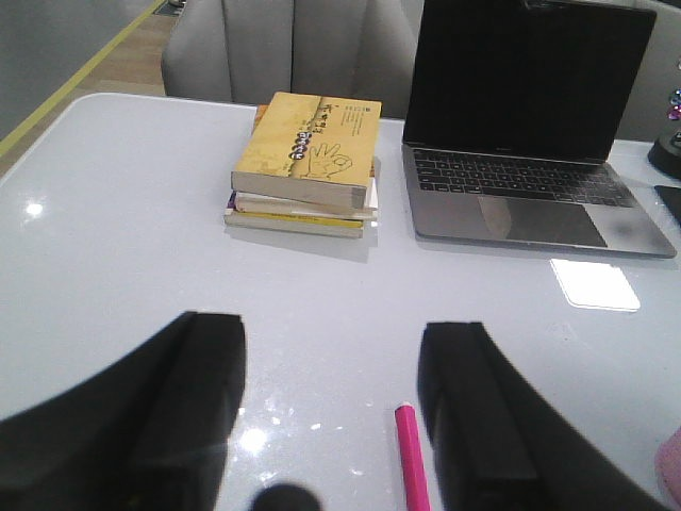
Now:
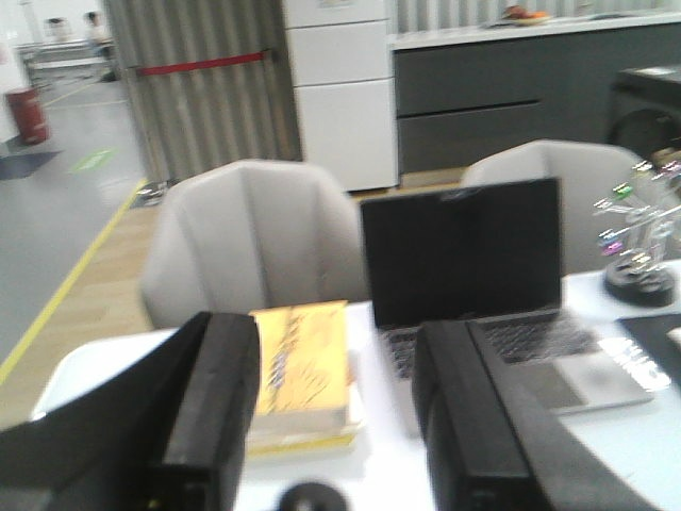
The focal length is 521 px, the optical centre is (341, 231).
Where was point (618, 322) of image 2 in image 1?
[656, 188]
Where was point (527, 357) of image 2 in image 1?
[554, 197]
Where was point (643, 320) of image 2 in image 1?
[679, 192]
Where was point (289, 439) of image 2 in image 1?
[301, 210]
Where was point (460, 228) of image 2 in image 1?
[525, 48]
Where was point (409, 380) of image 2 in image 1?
[429, 191]
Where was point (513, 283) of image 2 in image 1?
[560, 126]
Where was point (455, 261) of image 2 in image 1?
[508, 86]
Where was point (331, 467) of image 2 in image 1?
[335, 247]
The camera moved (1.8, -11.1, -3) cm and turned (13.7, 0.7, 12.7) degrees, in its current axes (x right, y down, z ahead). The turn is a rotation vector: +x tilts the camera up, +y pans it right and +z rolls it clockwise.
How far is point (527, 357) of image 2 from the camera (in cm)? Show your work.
Match in image 1: (554, 197)
Lens distortion: small
With the camera's turn undone = (554, 197) rotated by (-13.7, -0.7, -12.7) degrees = (548, 276)
Shift in y = 276 − 357 = -81 px
Pixels from centre = 276 − 231 = 45 px
Depth = (focal length × move down − pixels from centre × move ahead) ÷ shift = (521 × (-11.1) − 45 × (-3)) ÷ (-81) = (-5783.1 − (-135)) ÷ (-81) = -5648.1 ÷ (-81) = 69.7 cm
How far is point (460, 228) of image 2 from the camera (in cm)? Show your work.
Match in image 1: (525, 48)
Lens distortion: small
With the camera's turn undone = (525, 48) rotated by (-13.7, -0.7, -12.7) degrees = (479, 147)
Shift in y = 147 − 228 = -81 px
Pixels from centre = 147 − 231 = -84 px
Depth = (focal length × move down − pixels from centre × move ahead) ÷ shift = (521 × (-11.1) − (-84) × (-3)) ÷ (-81) = (-5783.1 − 252) ÷ (-81) = -6035.1 ÷ (-81) = 74.5 cm
